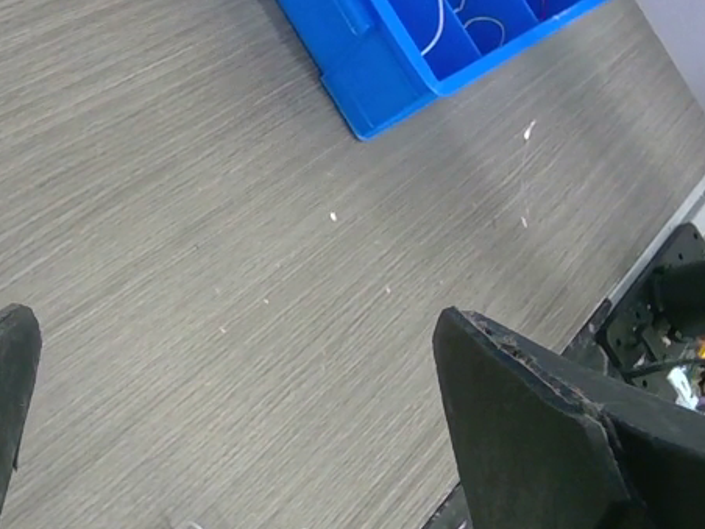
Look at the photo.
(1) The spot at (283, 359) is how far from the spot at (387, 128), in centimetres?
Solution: My estimate is 19.6 cm.
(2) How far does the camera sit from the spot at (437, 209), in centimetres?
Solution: Approximately 51.3 cm.
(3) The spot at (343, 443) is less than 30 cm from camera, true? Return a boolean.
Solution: False
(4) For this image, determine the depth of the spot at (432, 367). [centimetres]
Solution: Somewhere near 47.4 cm.
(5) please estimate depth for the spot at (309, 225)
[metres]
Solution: Depth: 0.442 m.
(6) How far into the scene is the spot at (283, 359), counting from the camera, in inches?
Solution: 16.0 in.
